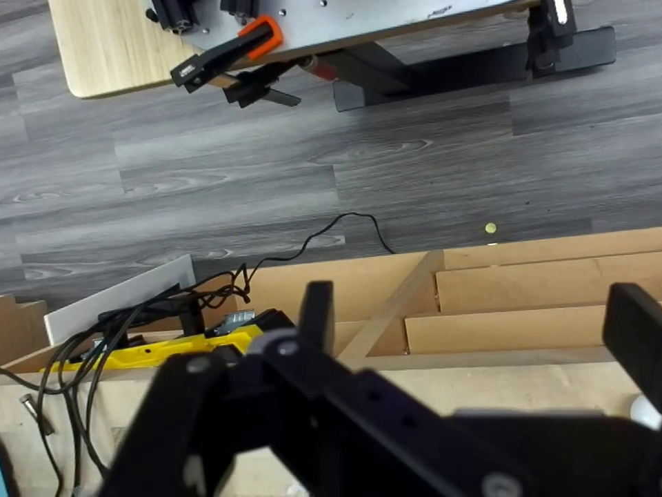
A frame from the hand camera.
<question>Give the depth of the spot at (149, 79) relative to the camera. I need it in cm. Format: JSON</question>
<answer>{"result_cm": 54.2}</answer>
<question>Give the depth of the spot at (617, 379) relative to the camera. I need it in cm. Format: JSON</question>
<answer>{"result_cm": 41.0}</answer>
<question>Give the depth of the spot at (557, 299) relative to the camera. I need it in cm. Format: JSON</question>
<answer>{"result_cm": 101.4}</answer>
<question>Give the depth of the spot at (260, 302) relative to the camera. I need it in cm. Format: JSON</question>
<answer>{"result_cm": 136.8}</answer>
